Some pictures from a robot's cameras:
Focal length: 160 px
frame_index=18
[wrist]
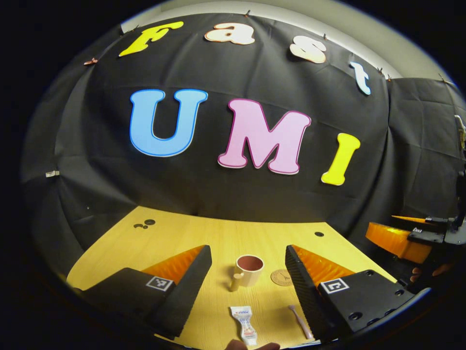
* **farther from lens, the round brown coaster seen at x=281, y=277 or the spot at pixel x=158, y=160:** The spot at pixel x=158, y=160
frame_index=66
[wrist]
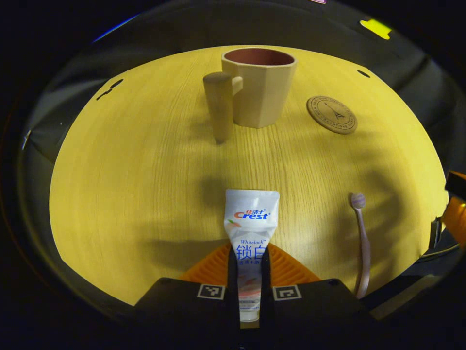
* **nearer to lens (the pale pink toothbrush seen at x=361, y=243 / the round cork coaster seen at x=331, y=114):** The pale pink toothbrush
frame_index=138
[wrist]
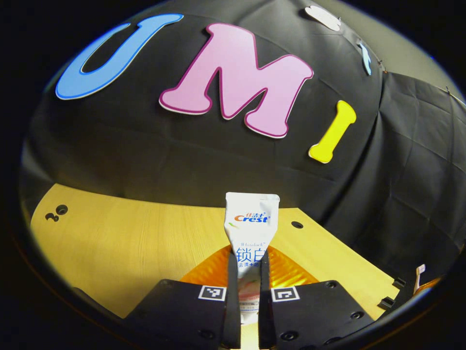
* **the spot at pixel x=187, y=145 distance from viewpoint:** 372 mm
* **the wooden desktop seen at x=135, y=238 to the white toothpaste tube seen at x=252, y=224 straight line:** 329 mm
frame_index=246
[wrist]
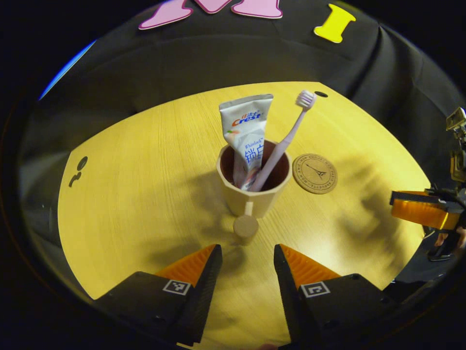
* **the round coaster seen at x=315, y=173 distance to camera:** 261 mm
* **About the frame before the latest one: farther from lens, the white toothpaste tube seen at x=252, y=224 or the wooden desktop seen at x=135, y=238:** The wooden desktop
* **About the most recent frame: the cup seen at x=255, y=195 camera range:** 130 mm
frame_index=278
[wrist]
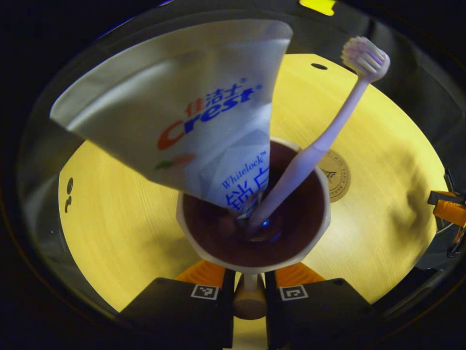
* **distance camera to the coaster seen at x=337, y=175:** 196 mm
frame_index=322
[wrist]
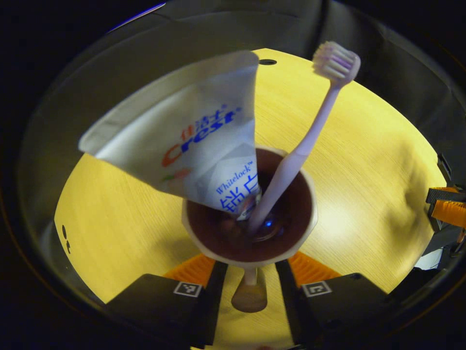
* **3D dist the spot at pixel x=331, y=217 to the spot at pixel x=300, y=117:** 186 mm
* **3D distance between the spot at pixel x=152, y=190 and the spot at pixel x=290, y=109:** 271 mm
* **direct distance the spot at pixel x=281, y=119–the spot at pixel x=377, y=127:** 211 mm
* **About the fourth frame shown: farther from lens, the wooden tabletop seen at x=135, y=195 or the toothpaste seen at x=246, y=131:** The wooden tabletop
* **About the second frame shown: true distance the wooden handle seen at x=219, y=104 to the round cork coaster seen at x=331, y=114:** 197 mm
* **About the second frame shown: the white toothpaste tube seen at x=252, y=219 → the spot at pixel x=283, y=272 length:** 56 mm
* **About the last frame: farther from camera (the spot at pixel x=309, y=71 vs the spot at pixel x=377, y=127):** The spot at pixel x=309, y=71
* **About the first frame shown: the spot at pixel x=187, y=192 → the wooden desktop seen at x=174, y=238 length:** 233 mm
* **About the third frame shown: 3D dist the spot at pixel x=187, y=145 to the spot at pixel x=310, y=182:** 508 mm
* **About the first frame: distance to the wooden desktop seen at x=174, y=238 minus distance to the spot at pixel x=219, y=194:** -143 mm
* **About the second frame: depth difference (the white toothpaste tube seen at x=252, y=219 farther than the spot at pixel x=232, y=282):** 50 mm
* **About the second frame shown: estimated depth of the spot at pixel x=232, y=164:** 182 mm
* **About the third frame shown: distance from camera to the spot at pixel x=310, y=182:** 595 mm
